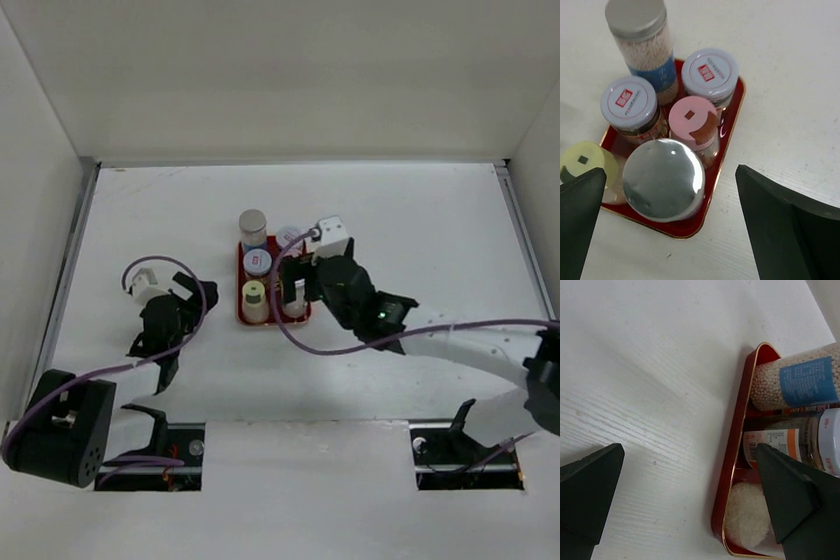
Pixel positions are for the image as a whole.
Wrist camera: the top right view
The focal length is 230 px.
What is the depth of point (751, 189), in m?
0.117
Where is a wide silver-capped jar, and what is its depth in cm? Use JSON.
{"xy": [664, 178], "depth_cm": 15.3}
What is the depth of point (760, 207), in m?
0.105
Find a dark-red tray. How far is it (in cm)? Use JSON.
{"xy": [714, 170], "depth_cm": 30.1}
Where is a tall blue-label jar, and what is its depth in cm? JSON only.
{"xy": [643, 44], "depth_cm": 22.3}
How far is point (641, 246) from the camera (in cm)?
28.8
